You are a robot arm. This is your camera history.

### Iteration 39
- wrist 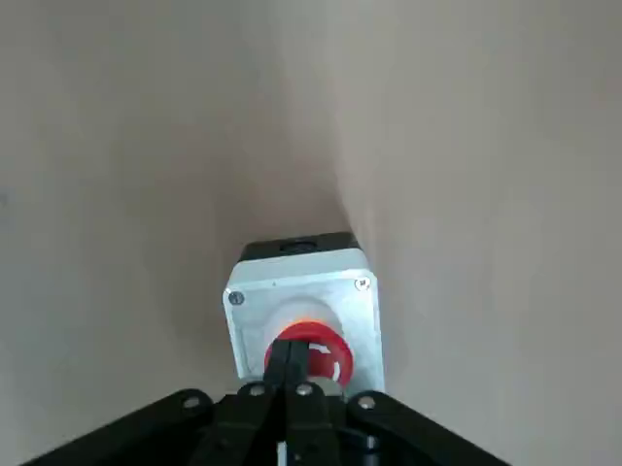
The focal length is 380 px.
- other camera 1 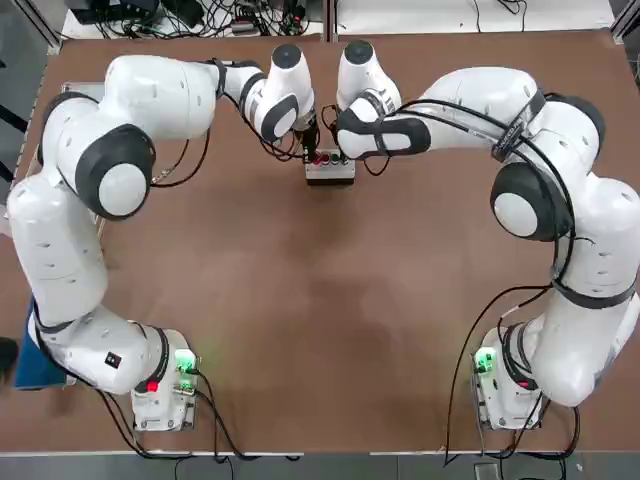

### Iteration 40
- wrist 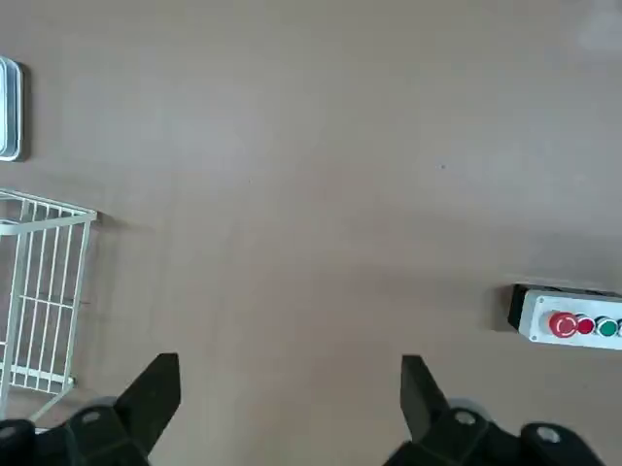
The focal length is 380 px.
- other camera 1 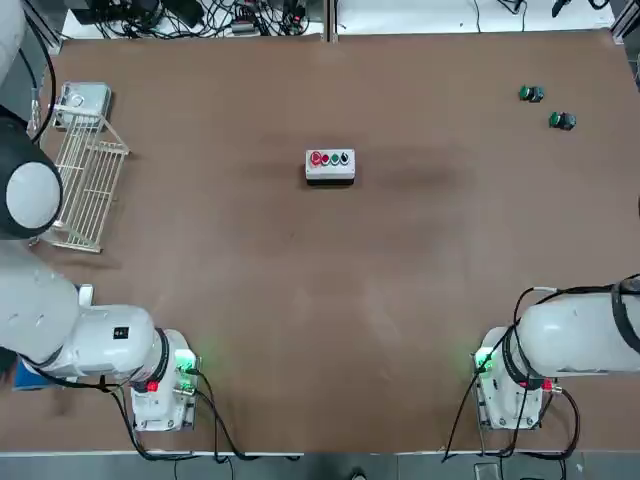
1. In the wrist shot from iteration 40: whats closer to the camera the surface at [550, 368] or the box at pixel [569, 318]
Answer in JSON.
{"result": "box at pixel [569, 318]"}
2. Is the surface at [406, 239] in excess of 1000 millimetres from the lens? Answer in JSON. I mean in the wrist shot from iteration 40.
{"result": false}
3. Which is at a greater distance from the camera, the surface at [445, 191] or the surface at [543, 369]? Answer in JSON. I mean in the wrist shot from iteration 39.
{"result": "surface at [543, 369]"}
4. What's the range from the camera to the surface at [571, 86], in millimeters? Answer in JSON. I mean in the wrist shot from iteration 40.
{"result_mm": 561}
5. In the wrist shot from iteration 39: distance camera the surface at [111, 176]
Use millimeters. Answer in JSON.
{"result_mm": 223}
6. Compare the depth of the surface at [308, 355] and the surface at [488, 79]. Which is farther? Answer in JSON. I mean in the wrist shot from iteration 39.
{"result": "surface at [488, 79]"}
